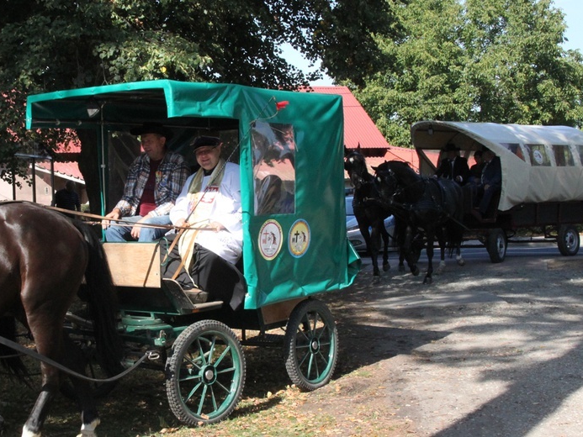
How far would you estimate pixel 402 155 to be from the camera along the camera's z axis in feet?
113

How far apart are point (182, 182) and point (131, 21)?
11.7 feet

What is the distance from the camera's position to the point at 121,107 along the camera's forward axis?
733 cm

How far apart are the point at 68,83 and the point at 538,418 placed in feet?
23.5

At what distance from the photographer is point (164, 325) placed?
598cm

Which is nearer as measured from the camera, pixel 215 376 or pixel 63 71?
pixel 215 376

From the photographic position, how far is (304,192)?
683 cm

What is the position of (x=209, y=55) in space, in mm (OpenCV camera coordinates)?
(-1156, -2295, 10595)

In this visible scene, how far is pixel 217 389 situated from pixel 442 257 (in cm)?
890

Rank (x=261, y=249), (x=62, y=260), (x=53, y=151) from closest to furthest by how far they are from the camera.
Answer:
(x=62, y=260), (x=261, y=249), (x=53, y=151)

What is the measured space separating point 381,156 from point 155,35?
22532 mm

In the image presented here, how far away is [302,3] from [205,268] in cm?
756

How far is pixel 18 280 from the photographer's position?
200 inches

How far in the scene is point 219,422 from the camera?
5.93 metres

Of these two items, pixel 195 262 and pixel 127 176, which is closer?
pixel 195 262

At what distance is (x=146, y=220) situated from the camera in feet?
21.4

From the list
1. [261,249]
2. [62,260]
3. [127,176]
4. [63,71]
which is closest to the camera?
[62,260]

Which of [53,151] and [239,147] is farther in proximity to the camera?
[53,151]

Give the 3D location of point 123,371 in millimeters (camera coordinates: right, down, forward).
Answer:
(-1279, 1167, 5738)

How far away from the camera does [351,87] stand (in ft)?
130

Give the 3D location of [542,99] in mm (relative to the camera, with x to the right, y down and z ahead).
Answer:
(11400, -5413, 34446)

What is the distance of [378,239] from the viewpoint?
14.5 metres

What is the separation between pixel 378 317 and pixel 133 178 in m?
4.49
